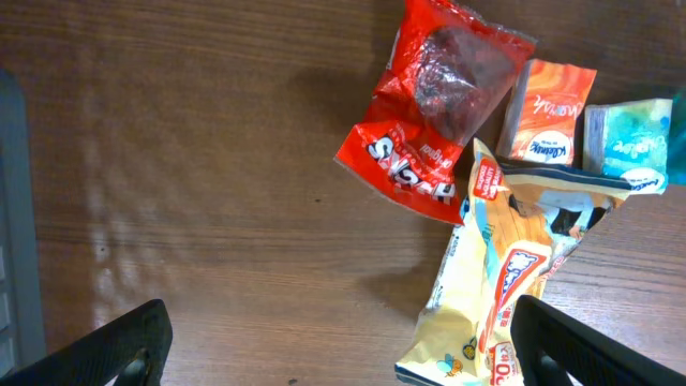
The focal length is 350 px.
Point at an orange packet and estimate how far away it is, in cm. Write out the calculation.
Pixel: (553, 85)
Edge pixels: (532, 161), (558, 65)
Size in the image = √((558 - 532)² + (161 - 65)²) = 99 px
Real size ≈ 7.1 cm
Distance from the camera = focal length × real size / size in the image = 350 × 7.1 / 99 = 25.1 cm
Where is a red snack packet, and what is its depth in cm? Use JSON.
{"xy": [458, 59], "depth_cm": 24.0}
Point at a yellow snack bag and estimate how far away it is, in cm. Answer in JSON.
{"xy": [532, 207], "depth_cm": 24.1}
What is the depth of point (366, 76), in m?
0.278
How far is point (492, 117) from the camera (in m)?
0.288
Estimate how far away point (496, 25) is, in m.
0.248
